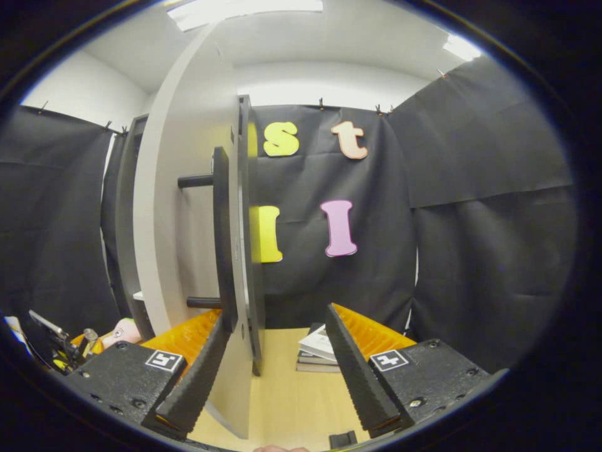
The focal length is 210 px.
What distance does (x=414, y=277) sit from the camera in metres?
0.957

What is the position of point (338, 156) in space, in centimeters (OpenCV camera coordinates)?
(21.1, -41.9, 100.8)

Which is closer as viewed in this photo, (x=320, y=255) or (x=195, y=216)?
(x=195, y=216)

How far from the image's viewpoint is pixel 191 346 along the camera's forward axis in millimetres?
77

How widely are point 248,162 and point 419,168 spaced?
34.14 inches

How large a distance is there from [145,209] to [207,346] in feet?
0.329

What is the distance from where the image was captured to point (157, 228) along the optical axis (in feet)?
0.341

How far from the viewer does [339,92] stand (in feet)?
3.438

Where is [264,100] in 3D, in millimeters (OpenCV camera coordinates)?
(-195, -896, 1013)

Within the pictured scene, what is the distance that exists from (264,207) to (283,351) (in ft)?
2.397

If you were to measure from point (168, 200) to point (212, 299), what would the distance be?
0.303 feet

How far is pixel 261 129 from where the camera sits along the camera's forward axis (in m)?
0.989

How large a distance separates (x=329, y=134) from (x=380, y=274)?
900 mm

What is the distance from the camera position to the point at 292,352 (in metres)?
0.613

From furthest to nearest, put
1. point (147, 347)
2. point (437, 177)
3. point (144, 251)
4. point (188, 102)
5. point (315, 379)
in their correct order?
point (437, 177) > point (315, 379) > point (188, 102) > point (144, 251) > point (147, 347)

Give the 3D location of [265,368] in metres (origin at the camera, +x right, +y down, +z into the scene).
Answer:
(-0.100, 0.540, 0.507)

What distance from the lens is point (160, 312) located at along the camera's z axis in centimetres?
9.8

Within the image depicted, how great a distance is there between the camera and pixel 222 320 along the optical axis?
117 millimetres

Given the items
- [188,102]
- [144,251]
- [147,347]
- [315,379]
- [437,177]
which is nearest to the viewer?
[147,347]

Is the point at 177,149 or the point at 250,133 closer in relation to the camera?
the point at 177,149

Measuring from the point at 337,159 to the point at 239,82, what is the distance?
0.944 metres

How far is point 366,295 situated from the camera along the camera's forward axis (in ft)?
3.139

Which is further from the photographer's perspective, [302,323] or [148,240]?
[302,323]
